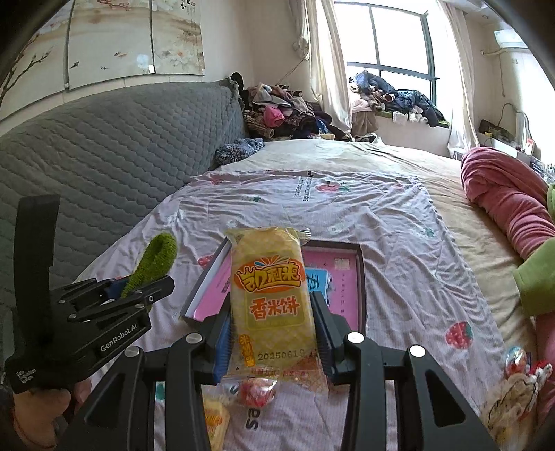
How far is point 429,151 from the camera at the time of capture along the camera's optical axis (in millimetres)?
2041

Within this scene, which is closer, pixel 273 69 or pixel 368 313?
pixel 368 313

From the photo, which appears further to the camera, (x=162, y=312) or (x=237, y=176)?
(x=237, y=176)

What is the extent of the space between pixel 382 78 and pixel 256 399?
3427 mm

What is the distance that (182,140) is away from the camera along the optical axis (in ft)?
3.10

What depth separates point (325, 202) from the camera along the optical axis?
0.61 m

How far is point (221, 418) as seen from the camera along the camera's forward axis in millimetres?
191

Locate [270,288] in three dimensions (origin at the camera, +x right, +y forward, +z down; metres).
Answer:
(-0.003, 0.102, 0.022)

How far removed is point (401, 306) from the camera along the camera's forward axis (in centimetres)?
31.9

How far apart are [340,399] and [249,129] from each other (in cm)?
181.8

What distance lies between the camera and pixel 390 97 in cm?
192.3

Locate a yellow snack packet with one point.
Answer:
(215,423)

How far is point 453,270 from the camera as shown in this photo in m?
0.35

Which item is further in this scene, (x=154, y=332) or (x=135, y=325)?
(x=154, y=332)

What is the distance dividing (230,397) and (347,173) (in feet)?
2.74

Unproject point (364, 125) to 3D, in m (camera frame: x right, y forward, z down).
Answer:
(1.062, 2.114, -1.403)

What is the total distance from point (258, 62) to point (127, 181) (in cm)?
233.3

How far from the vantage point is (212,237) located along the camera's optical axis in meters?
0.55
